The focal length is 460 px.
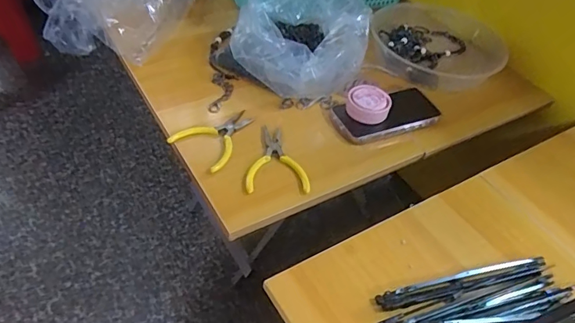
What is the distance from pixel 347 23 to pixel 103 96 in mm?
925

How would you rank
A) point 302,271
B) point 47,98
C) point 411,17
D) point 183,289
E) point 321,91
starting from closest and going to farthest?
point 302,271, point 321,91, point 411,17, point 183,289, point 47,98

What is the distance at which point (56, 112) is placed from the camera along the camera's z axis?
128.5 centimetres

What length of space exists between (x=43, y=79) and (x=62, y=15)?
741mm

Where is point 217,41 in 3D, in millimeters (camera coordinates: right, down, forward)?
(-113, -193, 739)

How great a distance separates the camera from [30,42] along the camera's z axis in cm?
138.3

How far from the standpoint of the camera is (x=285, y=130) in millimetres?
614

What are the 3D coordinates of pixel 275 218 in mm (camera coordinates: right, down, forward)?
(-14, 64, 523)

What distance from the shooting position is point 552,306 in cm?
42.4

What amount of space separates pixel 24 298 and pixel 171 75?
1.913 ft

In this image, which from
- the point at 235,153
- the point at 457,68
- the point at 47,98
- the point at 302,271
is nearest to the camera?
the point at 302,271

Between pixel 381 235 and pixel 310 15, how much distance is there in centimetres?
42.8

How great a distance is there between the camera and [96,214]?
3.508 ft

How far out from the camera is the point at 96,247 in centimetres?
101.0

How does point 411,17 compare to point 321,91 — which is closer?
point 321,91

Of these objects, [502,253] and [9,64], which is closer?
[502,253]

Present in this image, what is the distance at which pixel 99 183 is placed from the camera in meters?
1.134

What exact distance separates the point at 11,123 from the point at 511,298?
1256 millimetres

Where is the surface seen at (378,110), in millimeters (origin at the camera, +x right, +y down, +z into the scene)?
(122, -69, 614)

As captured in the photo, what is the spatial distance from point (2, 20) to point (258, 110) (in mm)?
1097

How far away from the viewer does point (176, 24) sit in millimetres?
765

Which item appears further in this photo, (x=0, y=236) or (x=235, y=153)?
(x=0, y=236)

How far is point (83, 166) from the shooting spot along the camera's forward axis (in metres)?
1.160
